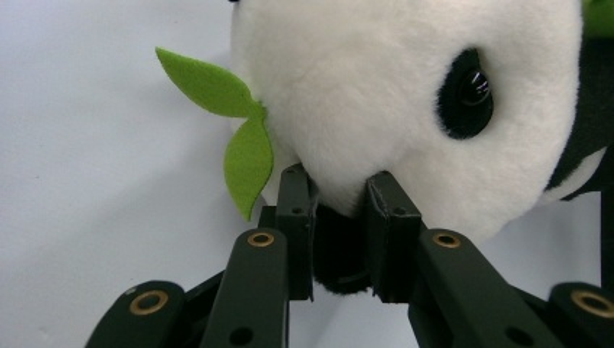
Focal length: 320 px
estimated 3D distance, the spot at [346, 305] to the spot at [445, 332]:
8.6 centimetres.
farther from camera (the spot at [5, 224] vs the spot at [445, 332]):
The spot at [5, 224].
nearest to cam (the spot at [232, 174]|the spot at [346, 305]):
The spot at [232, 174].
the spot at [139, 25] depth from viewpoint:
15.0 centimetres.
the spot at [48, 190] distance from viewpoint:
10.8 centimetres.
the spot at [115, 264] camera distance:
10.9 centimetres.
